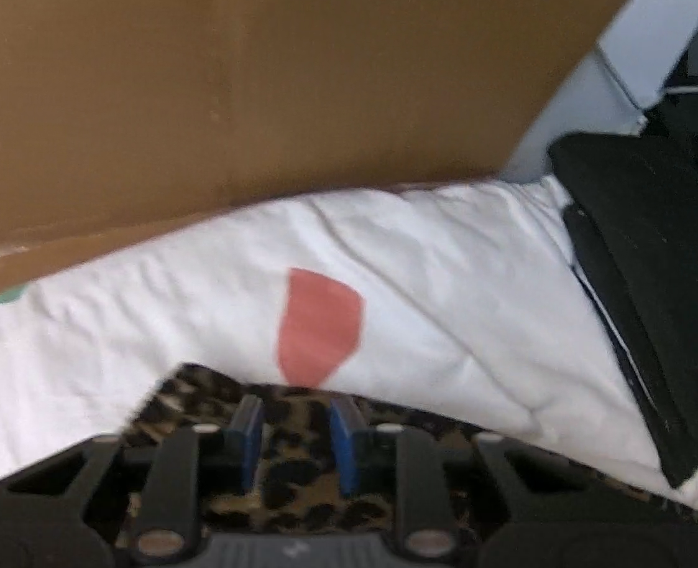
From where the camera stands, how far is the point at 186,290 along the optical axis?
25.8 centimetres

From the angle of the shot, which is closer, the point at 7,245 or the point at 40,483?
the point at 40,483

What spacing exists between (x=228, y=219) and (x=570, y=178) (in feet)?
0.897

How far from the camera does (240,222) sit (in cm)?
28.9

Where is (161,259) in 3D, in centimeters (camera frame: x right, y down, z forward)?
(-11.2, -1.5, 26.5)

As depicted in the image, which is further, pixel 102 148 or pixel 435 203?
pixel 435 203

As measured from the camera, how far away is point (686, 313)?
0.298 metres

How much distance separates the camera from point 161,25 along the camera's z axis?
17.3 centimetres

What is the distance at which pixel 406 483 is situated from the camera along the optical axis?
0.076m

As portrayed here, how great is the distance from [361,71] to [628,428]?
0.885ft

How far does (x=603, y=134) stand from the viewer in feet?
1.246

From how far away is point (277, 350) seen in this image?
249 millimetres

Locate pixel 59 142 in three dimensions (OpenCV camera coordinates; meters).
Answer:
(-0.155, -0.078, 0.208)

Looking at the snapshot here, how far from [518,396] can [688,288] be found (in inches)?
8.25

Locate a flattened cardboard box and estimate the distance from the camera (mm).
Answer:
[176,79], 204 mm

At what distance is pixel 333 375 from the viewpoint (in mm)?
248

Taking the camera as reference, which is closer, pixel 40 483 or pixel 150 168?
pixel 40 483
